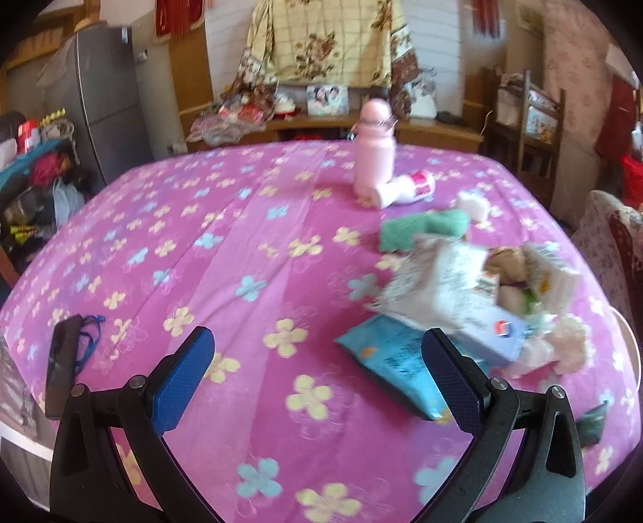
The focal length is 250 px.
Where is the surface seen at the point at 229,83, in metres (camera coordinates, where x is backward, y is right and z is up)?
(-1.316, -0.620, 1.250)

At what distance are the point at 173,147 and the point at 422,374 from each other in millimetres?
2264

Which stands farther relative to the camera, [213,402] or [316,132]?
[316,132]

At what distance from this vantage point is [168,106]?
4.643 feet

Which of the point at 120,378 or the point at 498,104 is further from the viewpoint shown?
the point at 498,104

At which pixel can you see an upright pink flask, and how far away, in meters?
[373,149], 0.355 meters

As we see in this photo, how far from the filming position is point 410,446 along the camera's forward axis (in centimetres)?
14.2

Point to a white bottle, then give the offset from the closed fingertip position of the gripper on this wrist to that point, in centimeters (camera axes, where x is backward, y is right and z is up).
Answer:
(406, 189), offset (-24.0, 14.2, 15.3)

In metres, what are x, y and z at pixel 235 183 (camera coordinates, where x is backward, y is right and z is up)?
(-0.508, -0.184, 0.176)

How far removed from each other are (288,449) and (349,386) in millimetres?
74

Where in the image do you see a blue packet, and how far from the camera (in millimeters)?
(386, 354), 182 millimeters

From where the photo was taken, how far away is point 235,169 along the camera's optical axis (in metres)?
0.575

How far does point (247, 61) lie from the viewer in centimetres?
105.7

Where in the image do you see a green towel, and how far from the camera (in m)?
(423, 227), 0.286 m

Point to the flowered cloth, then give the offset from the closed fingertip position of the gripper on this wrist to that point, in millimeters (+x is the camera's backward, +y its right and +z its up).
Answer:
[225,249], offset (-202, -131, 54)

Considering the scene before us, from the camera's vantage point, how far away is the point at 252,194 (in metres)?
0.457

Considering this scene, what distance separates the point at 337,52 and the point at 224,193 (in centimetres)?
130.1

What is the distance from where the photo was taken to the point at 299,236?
13.56 inches

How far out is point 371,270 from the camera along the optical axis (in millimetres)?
287

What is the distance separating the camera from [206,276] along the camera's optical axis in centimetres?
29.3

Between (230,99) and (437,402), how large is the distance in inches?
66.41

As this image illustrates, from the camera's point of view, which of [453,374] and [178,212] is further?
[178,212]
